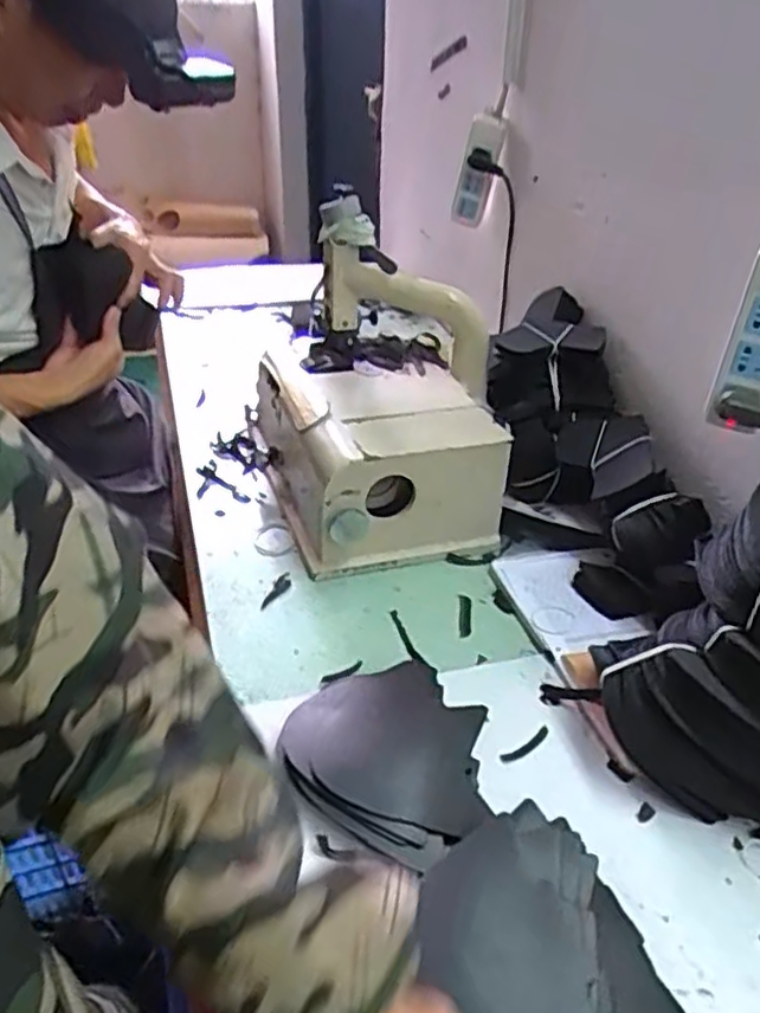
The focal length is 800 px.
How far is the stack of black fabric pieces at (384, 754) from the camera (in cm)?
69.1
